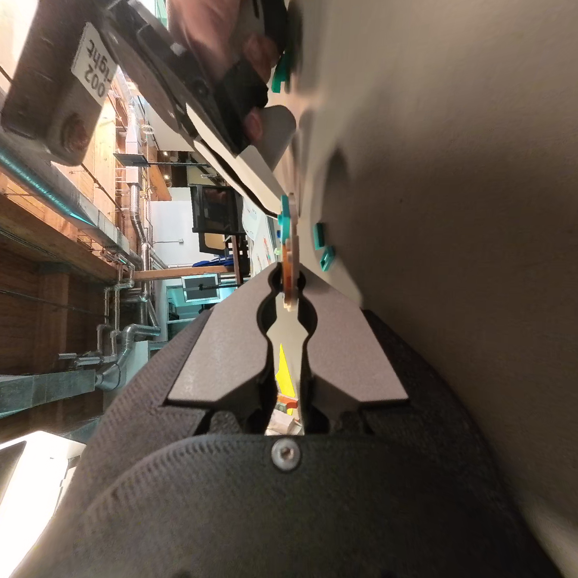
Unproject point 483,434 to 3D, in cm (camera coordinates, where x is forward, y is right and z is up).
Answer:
(6.2, 4.9, -3.7)

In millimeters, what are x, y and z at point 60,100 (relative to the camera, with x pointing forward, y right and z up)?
(140, -132, 109)

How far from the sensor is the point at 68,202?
9.953 ft

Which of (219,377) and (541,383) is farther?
(219,377)

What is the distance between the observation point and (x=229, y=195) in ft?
7.273

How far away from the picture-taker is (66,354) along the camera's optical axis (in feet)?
10.778

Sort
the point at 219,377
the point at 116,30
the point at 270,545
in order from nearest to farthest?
the point at 270,545
the point at 219,377
the point at 116,30

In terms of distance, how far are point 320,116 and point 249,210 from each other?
292 mm

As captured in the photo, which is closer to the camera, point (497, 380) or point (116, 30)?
point (497, 380)

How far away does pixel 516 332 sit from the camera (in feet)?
0.172

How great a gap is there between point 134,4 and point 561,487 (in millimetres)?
251

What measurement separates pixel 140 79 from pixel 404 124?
185 millimetres

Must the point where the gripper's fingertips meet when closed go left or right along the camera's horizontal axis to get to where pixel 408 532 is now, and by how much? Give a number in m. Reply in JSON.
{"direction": "right", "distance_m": 0.020}

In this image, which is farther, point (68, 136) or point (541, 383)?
point (68, 136)

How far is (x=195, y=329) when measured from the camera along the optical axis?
86 millimetres

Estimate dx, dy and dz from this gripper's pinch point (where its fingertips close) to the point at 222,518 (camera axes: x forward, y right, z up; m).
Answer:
(-0.110, -0.012, -0.055)

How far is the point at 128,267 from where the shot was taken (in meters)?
4.642

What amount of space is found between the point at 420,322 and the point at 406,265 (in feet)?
0.064

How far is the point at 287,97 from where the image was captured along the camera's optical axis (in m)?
0.200

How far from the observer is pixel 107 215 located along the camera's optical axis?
4864 millimetres

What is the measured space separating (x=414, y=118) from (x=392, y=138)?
0.011m

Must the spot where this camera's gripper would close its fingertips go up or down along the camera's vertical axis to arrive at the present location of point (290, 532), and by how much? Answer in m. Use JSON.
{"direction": "down", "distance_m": 0.056}

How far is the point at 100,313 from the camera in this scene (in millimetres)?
4355

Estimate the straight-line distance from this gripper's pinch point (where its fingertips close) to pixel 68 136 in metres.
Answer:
0.161

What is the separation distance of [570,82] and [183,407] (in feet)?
0.334

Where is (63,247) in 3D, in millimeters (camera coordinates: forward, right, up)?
(3322, -3095, 563)

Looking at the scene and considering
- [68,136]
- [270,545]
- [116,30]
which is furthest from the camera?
[68,136]
